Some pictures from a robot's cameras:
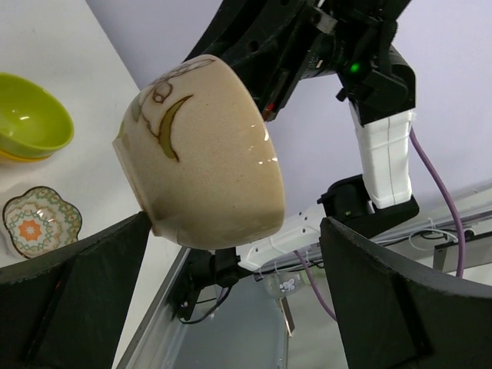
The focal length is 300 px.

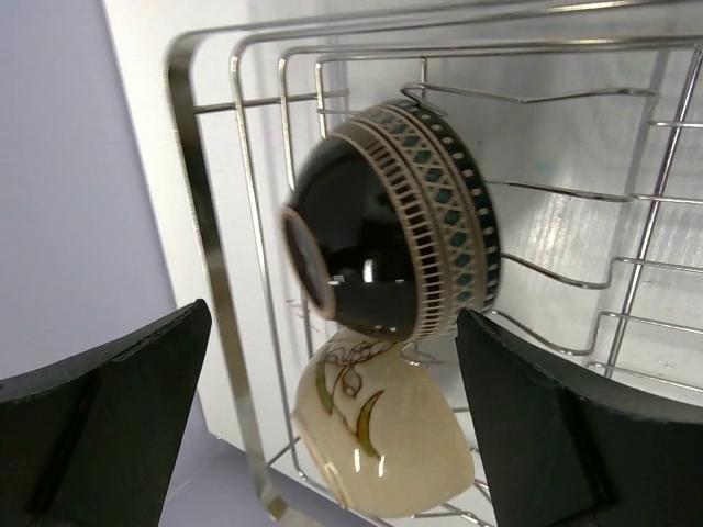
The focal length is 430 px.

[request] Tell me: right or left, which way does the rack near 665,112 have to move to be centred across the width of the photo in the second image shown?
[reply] Left.
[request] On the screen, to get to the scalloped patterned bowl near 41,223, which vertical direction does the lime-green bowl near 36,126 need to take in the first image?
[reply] Down.
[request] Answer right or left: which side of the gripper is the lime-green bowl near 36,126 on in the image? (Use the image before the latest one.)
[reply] Left.
